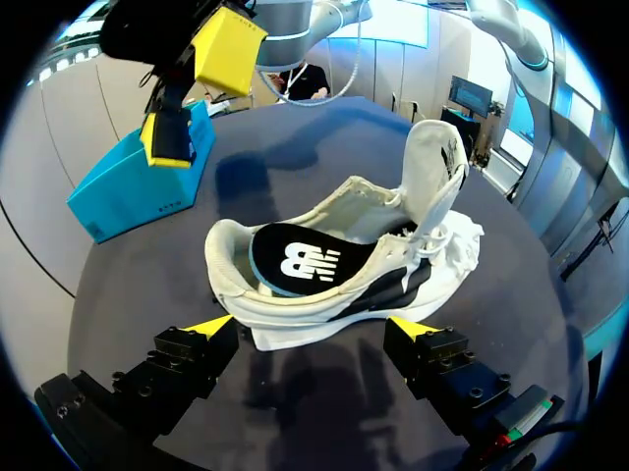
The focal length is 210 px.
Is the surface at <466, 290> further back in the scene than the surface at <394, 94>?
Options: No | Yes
No
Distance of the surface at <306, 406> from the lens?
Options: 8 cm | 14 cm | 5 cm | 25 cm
14 cm
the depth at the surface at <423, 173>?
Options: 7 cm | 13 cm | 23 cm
13 cm
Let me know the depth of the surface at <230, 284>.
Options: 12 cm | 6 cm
12 cm
